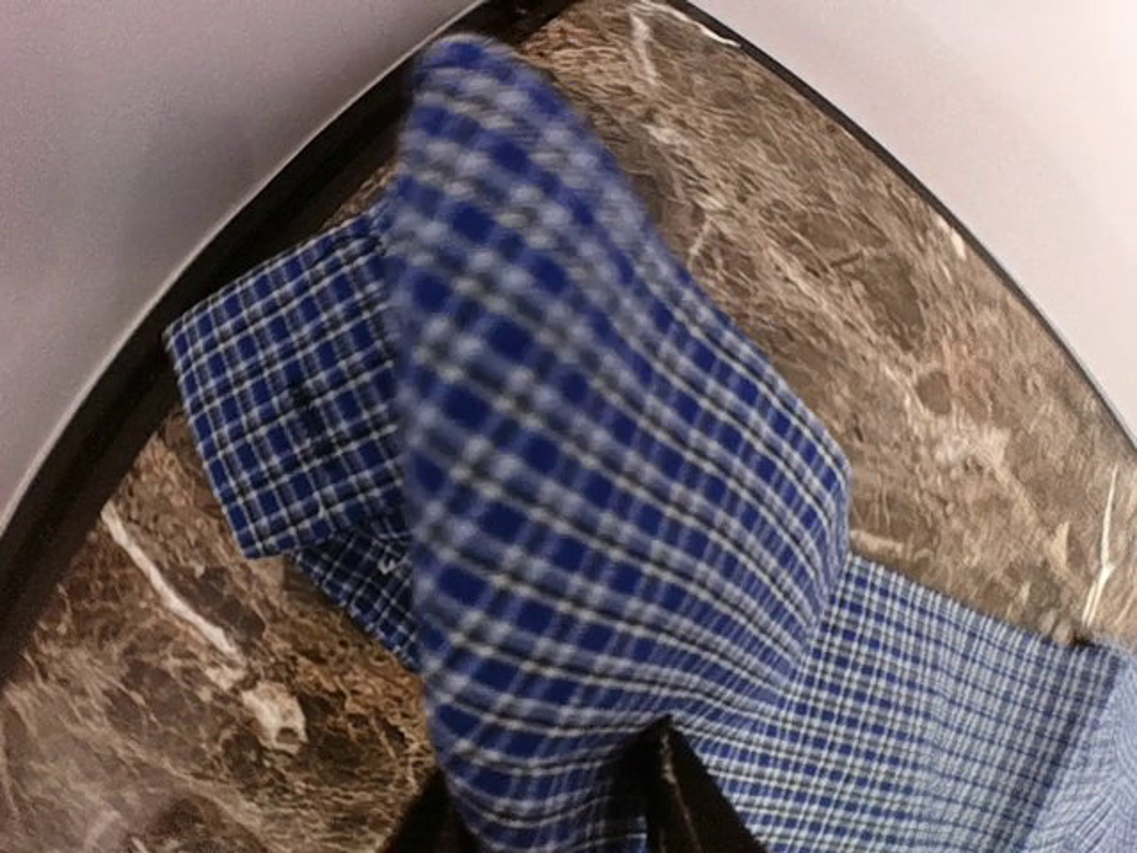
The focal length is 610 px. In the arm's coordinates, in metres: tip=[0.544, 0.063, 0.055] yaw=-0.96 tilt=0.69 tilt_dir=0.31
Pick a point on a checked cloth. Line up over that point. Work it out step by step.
Checked cloth: at (839, 693)
Where the gripper would land: (567, 751)
Offset right in the image ~ 0.076 m
Offset up in the image ~ -0.003 m
Image right, in the arm's axes = (cos(yaw), sin(yaw)) = (cos(-0.96), sin(-0.96)) = (0.574, -0.819)
Image up, in the arm's axes = (-sin(yaw), cos(yaw)) = (0.819, 0.574)
Move = offset right * image right + offset up * image up = 0.076 * (0.574, -0.819) + (-0.003) * (0.819, 0.574) = (0.041, -0.064) m
Target = tip + move = (0.544, 0.063) + (0.041, -0.064) = (0.585, -0.001) m
Length of the move = sqrt(0.041**2 + (-0.064)**2) = 0.076 m
Lined up to begin with (within 0.02 m)? 0.076 >= 0.02, so no
